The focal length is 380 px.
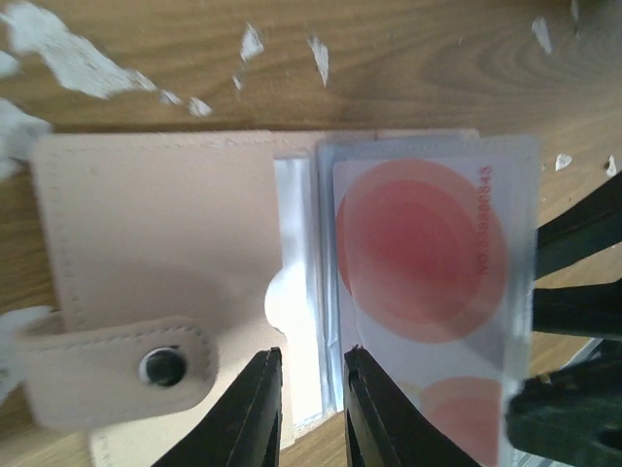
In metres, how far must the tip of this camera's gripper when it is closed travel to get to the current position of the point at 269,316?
0.033

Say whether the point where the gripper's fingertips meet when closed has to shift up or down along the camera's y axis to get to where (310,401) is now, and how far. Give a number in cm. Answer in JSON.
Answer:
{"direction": "down", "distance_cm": 2.5}

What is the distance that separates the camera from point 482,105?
17.1cm

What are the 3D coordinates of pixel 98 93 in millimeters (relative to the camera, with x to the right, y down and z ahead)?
(-51, -35, 92)

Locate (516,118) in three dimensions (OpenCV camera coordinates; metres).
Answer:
(0.102, -0.059, 0.186)

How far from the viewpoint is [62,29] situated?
0.087 m

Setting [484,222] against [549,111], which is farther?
[549,111]

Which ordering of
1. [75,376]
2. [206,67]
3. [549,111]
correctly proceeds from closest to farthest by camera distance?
[75,376], [206,67], [549,111]

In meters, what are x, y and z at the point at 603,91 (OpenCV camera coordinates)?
(0.180, -0.089, 0.231)

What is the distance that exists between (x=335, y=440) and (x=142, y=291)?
101mm

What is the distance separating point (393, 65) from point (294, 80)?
43 mm

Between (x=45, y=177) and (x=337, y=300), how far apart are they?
0.297 feet

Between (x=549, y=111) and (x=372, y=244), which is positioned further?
(x=549, y=111)

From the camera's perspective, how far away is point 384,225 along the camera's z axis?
10.7cm

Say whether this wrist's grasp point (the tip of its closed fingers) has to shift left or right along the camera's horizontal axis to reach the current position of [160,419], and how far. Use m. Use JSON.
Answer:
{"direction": "left", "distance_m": 0.044}

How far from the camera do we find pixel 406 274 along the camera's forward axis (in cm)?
10.4

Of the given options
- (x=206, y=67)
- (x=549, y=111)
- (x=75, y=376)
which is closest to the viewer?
(x=75, y=376)

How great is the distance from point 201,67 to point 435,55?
0.096 metres

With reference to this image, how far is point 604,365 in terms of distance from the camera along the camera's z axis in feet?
0.239

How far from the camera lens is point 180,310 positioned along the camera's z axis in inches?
4.19

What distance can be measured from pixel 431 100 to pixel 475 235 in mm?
85

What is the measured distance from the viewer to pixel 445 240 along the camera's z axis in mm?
94

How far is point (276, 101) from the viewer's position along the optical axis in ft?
0.385

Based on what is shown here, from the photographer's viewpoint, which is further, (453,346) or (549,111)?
(549,111)

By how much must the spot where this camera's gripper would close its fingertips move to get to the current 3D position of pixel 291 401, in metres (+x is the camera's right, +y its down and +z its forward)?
(-0.007, 0.022, 0.036)

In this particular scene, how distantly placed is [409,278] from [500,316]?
24 mm

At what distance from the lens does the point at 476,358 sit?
9.3 cm
